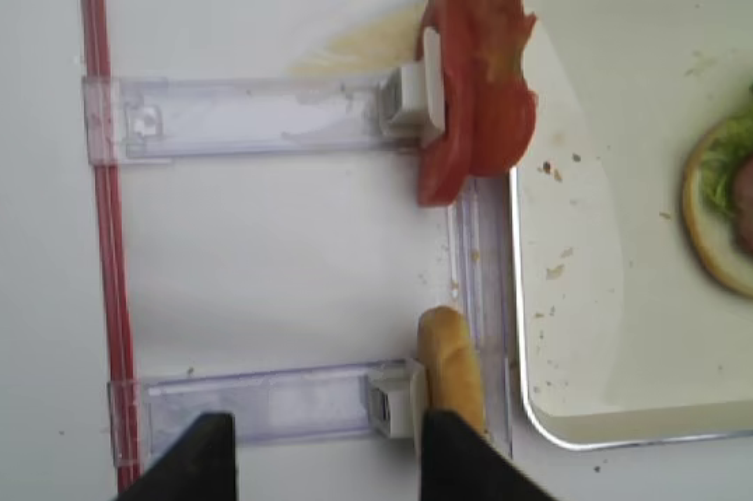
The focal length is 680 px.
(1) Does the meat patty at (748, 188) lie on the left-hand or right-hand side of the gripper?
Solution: right
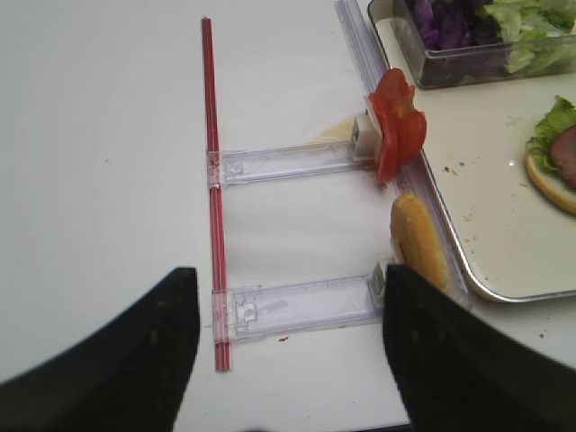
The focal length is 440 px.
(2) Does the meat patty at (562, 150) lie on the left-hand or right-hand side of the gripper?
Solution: right
